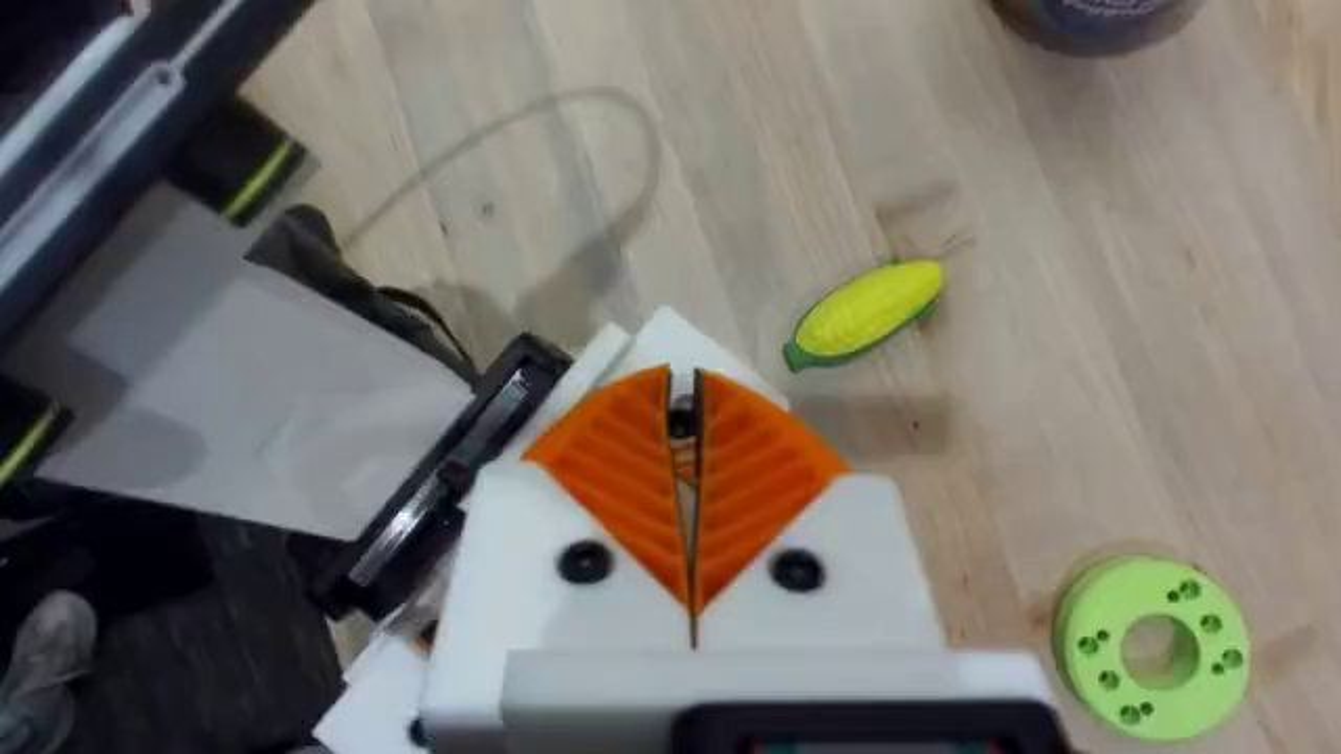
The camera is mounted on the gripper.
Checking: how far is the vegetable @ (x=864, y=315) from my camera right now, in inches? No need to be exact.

I'd estimate 15 in.

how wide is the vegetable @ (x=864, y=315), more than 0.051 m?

No.

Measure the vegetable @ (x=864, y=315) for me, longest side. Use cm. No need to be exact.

9 cm, roughly.

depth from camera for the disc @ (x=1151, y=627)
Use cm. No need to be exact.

Estimated at 40 cm.

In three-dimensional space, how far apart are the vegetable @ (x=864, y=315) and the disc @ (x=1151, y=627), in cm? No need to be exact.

Looks like 22 cm.

